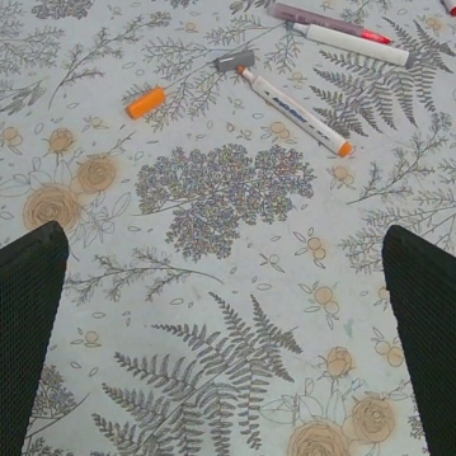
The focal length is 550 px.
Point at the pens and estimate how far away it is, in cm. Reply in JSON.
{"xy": [356, 46], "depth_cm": 45.7}
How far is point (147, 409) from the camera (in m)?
0.335
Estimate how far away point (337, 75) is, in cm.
45.3
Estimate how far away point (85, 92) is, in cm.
42.7
